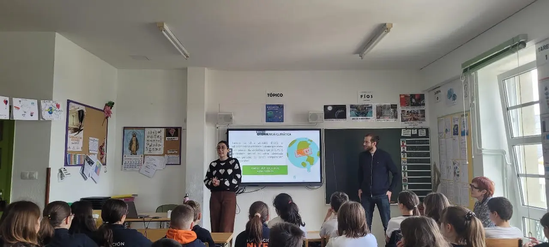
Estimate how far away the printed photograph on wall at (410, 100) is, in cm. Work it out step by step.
Endpoints: (399, 100), (425, 100)
Physical size: about 40.7 cm
Size in the image = 425 - 399 = 26 px
Focal length: about 370 px
Distance from the camera = focal length * physical size / size in the image = 370 * 40.7 / 26 = 579.2 cm
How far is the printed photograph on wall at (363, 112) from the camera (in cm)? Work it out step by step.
Endpoints: (349, 112), (373, 112)
Physical size: about 38.3 cm
Size in the image = 373 - 349 = 24 px
Distance from the camera = focal length * physical size / size in the image = 370 * 38.3 / 24 = 590.5 cm
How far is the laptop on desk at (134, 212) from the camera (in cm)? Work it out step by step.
Endpoints: (126, 215), (147, 215)
Physical size: about 24.7 cm
Size in the image = 147 - 126 = 21 px
Distance from the camera = focal length * physical size / size in the image = 370 * 24.7 / 21 = 435.2 cm
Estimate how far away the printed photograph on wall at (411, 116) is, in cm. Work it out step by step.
Endpoints: (400, 115), (425, 115)
Physical size: about 39.4 cm
Size in the image = 425 - 400 = 25 px
Distance from the camera = focal length * physical size / size in the image = 370 * 39.4 / 25 = 583.1 cm
